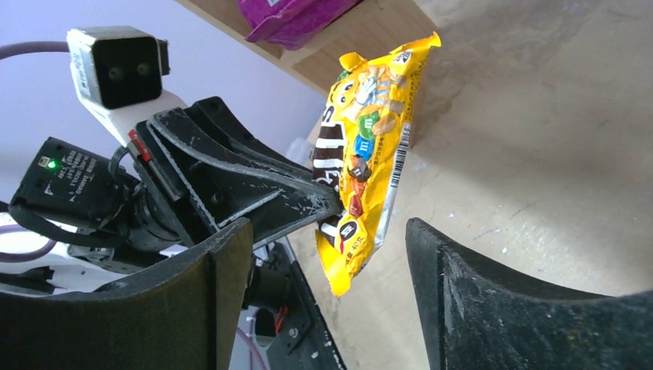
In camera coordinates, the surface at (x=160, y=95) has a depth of 229 mm.
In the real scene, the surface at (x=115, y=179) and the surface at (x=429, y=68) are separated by 418 mm, point to point.
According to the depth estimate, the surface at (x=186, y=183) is 202 mm from the camera.
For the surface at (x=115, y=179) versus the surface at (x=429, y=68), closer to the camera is the surface at (x=115, y=179).
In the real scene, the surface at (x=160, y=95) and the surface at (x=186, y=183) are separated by 73 mm, point to point.
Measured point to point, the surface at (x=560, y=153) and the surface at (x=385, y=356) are 272 mm apart.
